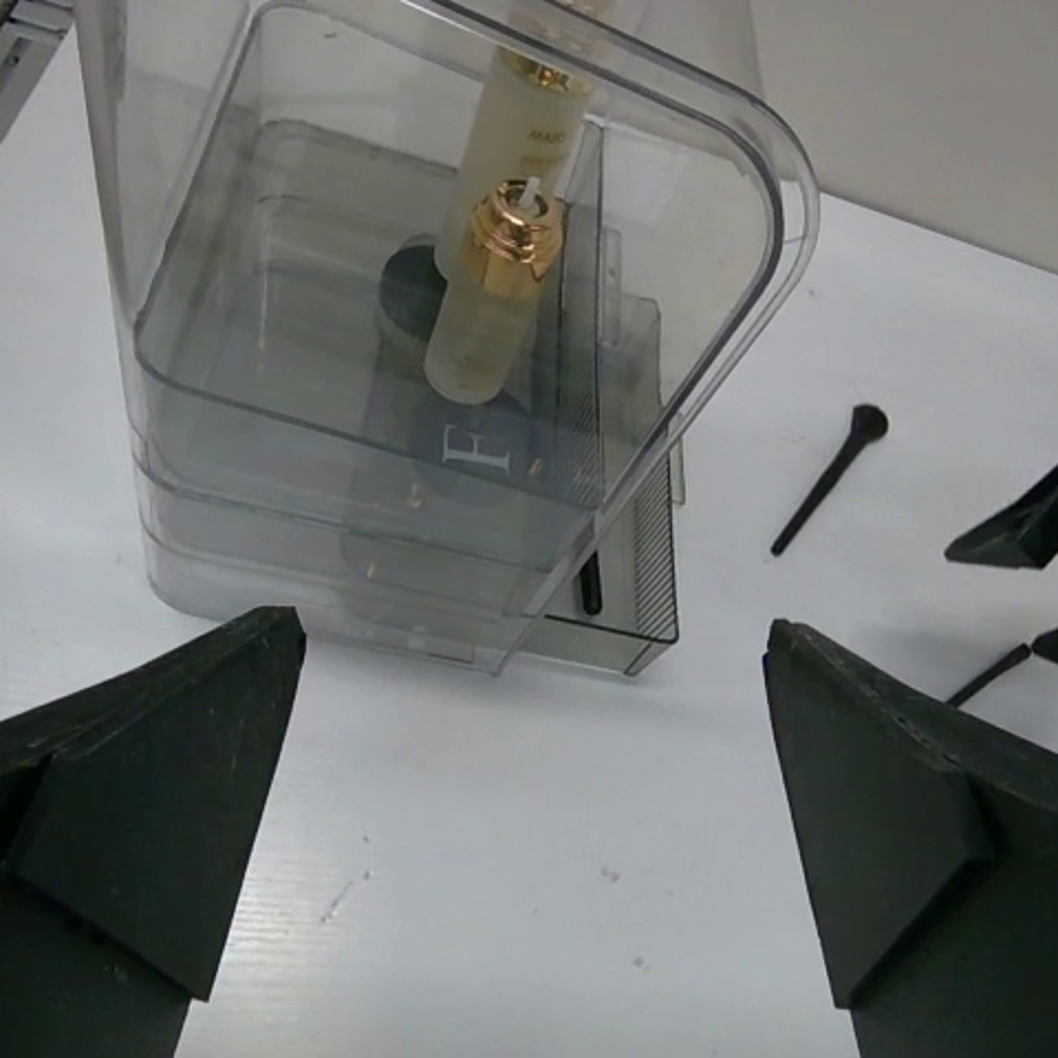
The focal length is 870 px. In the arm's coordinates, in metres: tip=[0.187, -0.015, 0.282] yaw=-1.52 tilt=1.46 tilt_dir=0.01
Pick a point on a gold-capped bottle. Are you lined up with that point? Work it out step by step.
Gold-capped bottle: at (512, 234)
Spot straight below the gripper: (332, 902)
Error right in the image ≈ 0.014 m
Error up in the image ≈ 0.209 m
Image right, in the arm's axes = (cos(yaw), sin(yaw)) = (cos(-1.52), sin(-1.52)) = (0.051, -0.999)
Image up, in the arm's axes = (-sin(yaw), cos(yaw)) = (0.999, 0.051)
Move = error right × image right + error up × image up = 0.014 × (0.051, -0.999) + 0.209 × (0.999, 0.051) = (0.210, -0.003) m
Target = tip + move = (0.187, -0.015) + (0.210, -0.003) = (0.397, -0.018) m
Length of the move = √(0.210² + (-0.003)²) = 0.210 m
Lined up (within 0.02 m)? 0.210 ≥ 0.02, so no
